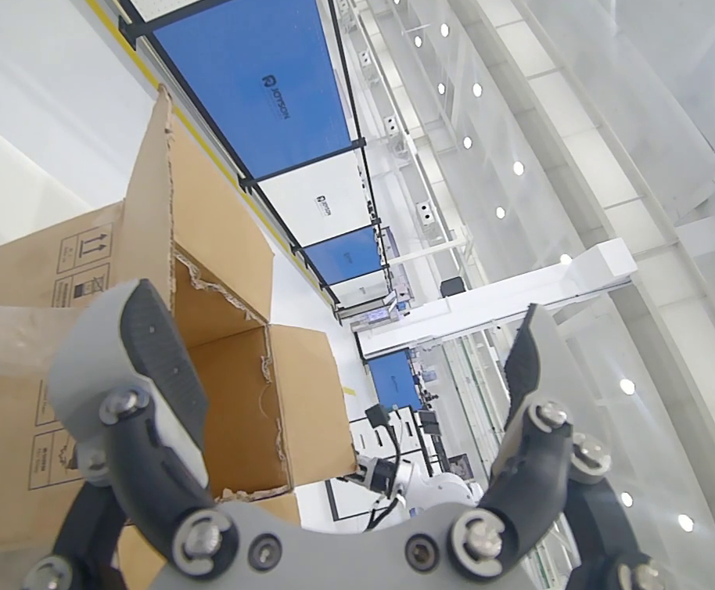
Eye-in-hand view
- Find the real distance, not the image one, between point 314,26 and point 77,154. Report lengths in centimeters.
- Approximately 152.5 cm.
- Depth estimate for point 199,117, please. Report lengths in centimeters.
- Approximately 244.8 cm.
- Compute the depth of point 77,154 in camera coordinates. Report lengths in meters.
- Approximately 1.292 m.
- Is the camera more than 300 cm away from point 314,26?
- No.
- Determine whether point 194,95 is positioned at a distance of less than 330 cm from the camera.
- Yes.
